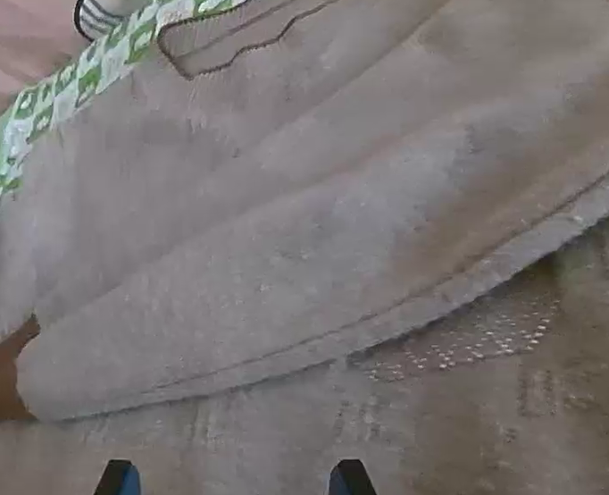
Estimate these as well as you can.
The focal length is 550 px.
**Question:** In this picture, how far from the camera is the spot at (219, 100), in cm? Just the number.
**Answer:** 32

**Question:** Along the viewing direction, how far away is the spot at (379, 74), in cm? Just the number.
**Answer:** 26

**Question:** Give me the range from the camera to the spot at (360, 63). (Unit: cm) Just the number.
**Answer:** 27

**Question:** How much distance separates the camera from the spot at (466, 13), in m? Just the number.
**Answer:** 0.24

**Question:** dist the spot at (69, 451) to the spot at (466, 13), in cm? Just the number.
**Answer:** 29

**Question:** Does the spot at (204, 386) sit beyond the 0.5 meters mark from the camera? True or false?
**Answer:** false

